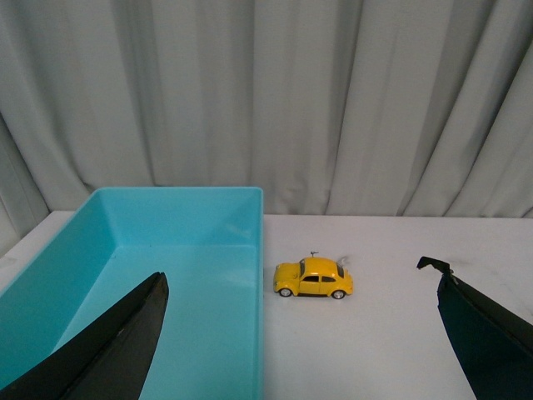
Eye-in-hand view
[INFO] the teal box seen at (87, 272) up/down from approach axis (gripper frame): 231 mm down
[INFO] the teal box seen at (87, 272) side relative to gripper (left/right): Left
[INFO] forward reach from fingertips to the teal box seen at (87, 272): 261 mm
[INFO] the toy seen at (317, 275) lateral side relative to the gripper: Right
